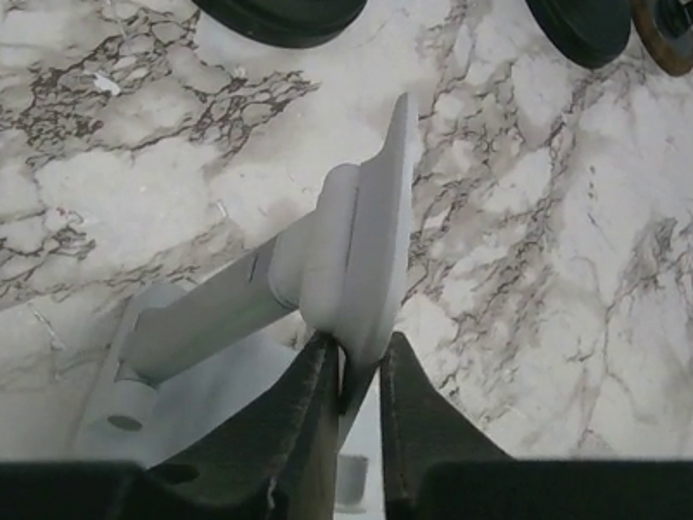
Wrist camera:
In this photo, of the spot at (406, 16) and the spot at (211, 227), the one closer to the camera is the spot at (211, 227).
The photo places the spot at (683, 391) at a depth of 16.6 inches.
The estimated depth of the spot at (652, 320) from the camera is 16.5 inches.
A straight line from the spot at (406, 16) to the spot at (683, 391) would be 11.4 inches long.
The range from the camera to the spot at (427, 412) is 3.8 inches.
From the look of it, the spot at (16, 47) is 8.8 inches from the camera.
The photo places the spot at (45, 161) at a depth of 8.7 inches.
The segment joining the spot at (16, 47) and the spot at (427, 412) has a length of 7.7 inches.
